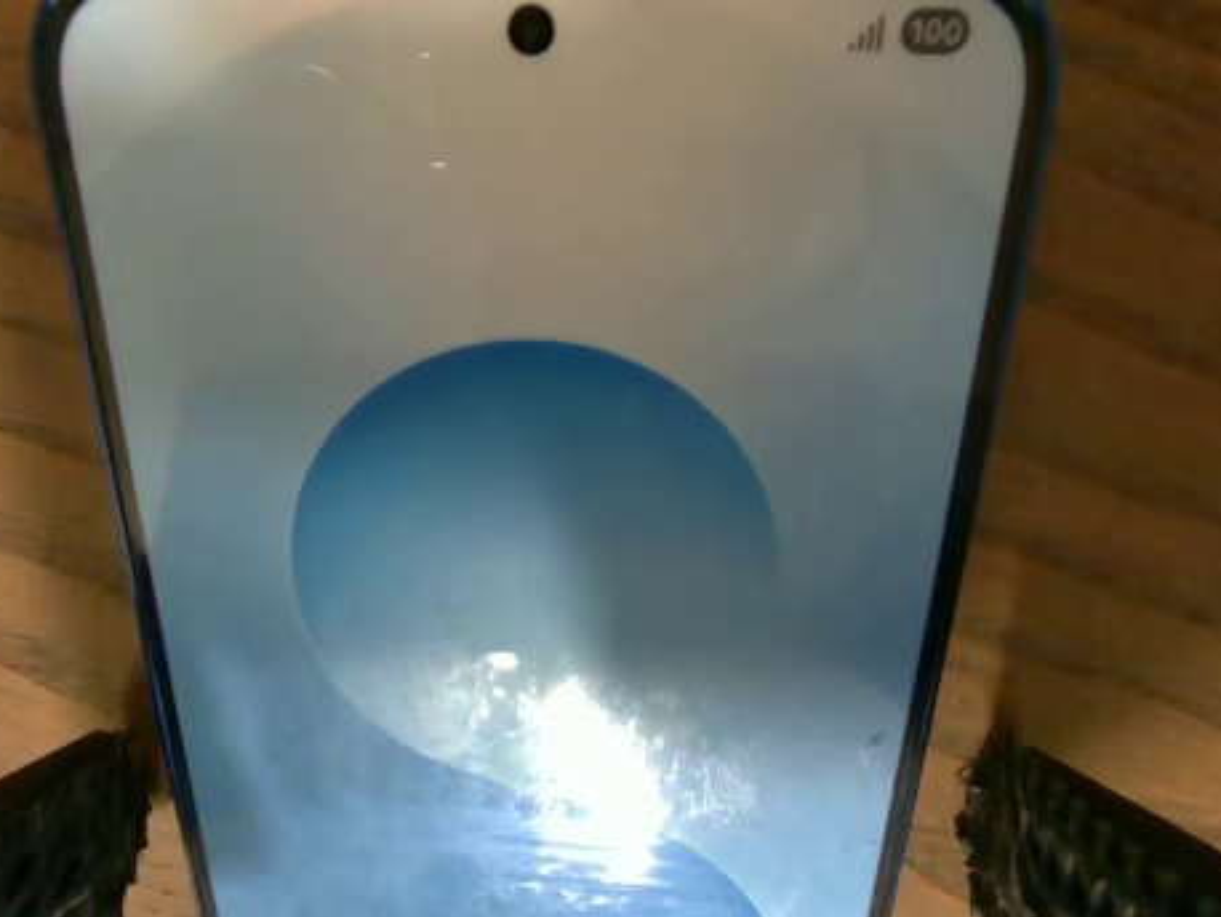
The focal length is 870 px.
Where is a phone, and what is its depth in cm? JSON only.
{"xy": [547, 267], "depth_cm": 6.8}
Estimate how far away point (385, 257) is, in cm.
6.8
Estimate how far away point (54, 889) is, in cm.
8.1
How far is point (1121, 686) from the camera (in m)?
0.091
